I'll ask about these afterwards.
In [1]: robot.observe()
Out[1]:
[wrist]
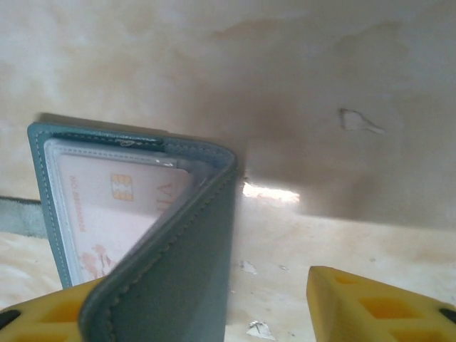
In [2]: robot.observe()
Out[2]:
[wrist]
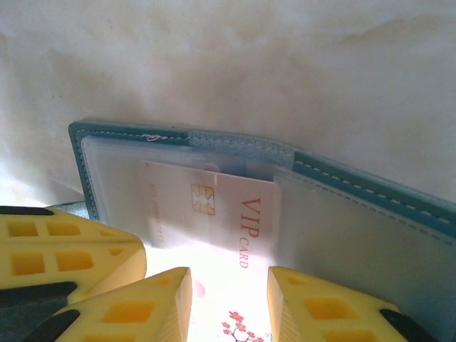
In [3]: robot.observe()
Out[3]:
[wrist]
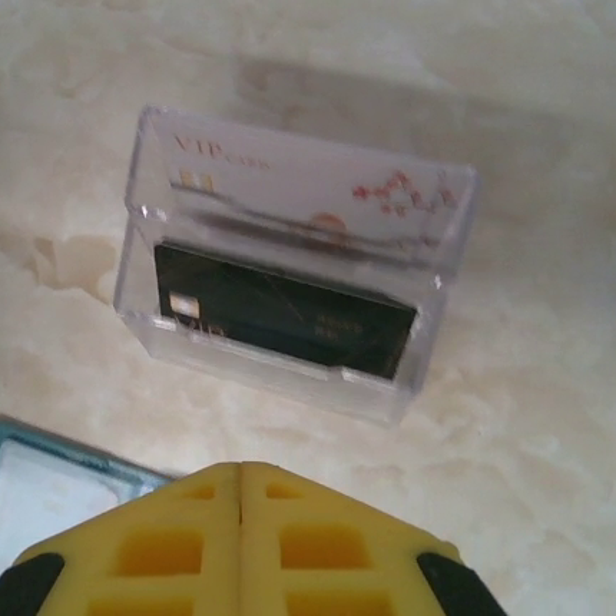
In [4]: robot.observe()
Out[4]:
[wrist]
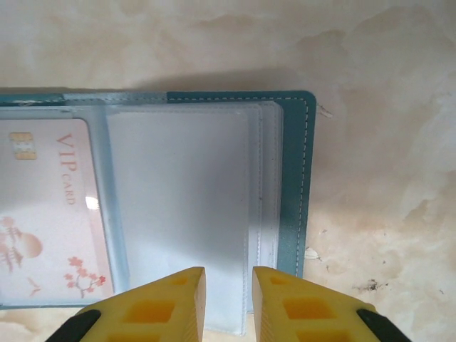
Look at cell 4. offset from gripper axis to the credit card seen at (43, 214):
left by 0.08m; up by 0.00m
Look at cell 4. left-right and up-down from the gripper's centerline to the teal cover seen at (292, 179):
right by 0.03m; up by 0.02m
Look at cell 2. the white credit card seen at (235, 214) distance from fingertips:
0.02m
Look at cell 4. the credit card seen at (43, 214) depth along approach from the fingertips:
0.03m
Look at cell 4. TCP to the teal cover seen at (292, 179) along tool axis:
0.04m
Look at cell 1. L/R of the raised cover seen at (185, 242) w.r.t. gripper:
left
